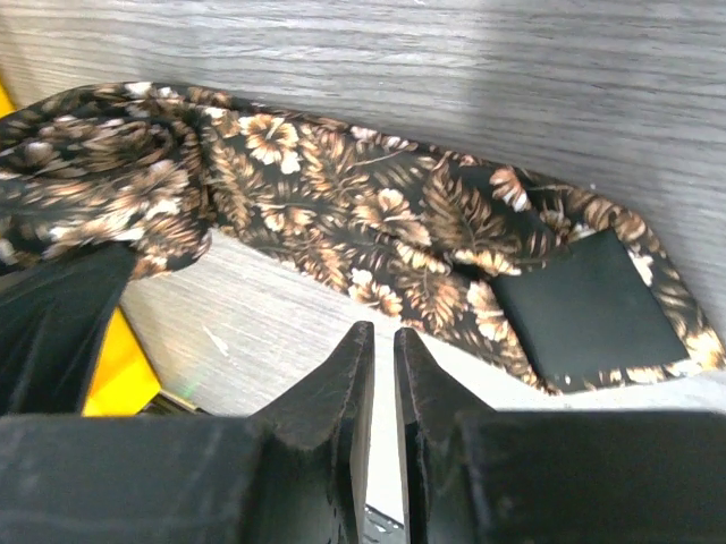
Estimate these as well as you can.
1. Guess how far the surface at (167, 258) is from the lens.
8.0 in
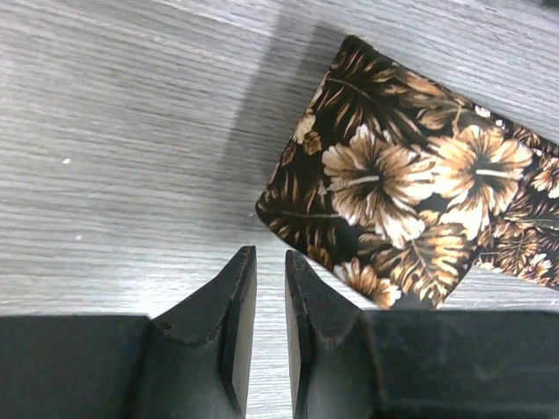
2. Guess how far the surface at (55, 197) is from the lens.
5.0 in
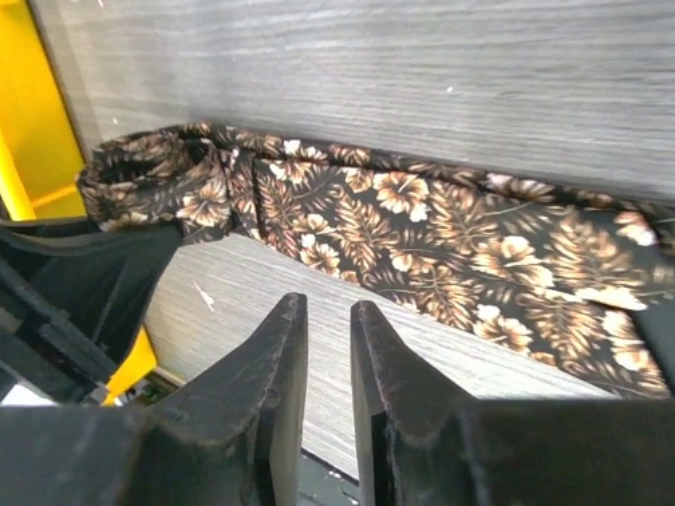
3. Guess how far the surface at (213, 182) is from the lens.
11.1 in
